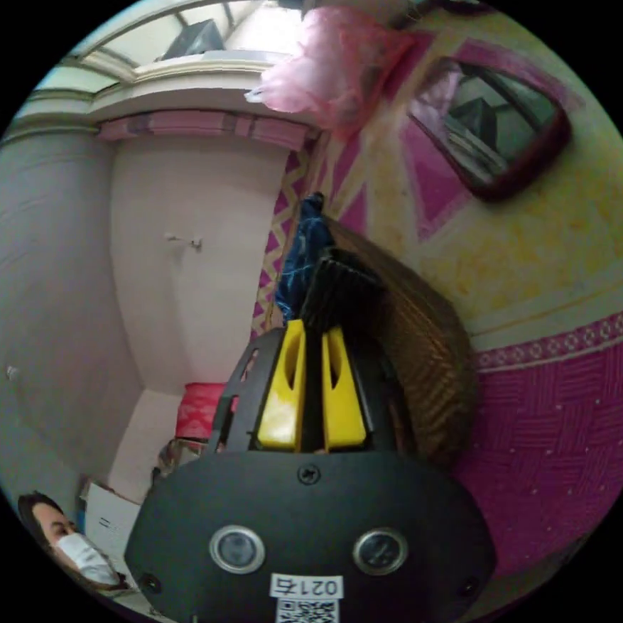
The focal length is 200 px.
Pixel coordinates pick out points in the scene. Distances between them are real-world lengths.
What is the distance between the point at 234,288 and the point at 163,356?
1.86 metres

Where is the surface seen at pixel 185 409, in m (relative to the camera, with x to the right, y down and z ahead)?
(-2.139, 1.657, 2.772)

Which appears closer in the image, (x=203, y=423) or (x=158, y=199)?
(x=158, y=199)

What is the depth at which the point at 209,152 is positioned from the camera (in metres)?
1.56

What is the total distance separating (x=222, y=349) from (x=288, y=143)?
2820mm

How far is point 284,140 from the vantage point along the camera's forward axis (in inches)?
54.47

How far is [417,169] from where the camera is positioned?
0.27 metres

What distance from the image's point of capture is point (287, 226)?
2.13 meters

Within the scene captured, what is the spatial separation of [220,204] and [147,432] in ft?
12.86

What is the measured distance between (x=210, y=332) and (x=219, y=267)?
39.64 inches

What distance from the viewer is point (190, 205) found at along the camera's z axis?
183.2 centimetres

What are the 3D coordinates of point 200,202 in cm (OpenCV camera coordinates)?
(-122.9, -121.5, 184.6)

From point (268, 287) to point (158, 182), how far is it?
1.90 metres

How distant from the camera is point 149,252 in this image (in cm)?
199.2

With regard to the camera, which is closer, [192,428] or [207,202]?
[207,202]

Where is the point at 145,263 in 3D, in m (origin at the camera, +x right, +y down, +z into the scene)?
(-2.179, -0.636, 2.050)

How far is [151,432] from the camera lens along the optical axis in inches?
98.31

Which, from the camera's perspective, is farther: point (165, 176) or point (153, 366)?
point (153, 366)

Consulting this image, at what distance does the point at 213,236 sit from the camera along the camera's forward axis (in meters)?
2.08

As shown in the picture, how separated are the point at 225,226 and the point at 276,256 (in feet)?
2.28

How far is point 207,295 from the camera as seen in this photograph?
243.9 cm
